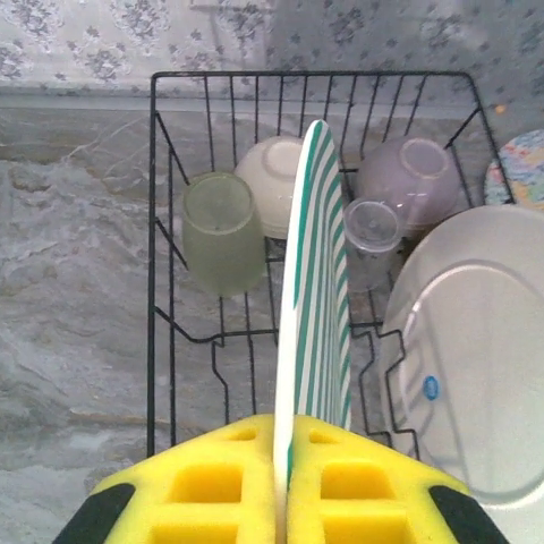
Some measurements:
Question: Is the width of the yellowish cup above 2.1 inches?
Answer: yes

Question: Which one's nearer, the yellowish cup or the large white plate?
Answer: the large white plate

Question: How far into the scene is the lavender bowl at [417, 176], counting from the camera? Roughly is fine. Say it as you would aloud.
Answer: seventeen inches

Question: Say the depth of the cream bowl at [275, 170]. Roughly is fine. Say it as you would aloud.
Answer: seventeen inches

